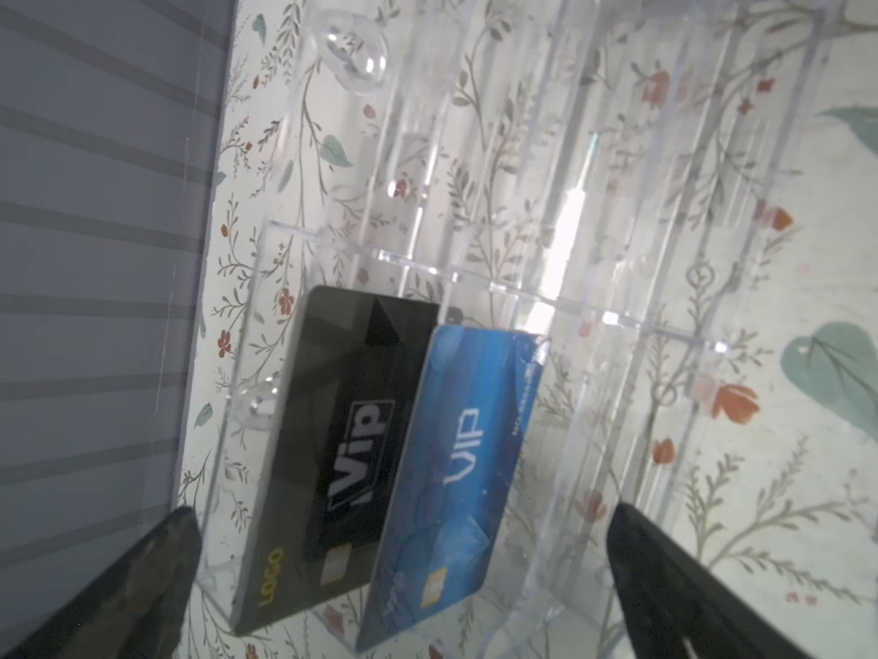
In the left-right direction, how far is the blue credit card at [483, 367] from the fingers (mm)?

Right 23 millimeters

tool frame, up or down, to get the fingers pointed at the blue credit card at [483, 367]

Up

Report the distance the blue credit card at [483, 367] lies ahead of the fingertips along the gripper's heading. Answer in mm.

29 millimeters

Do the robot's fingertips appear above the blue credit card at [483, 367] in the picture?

No

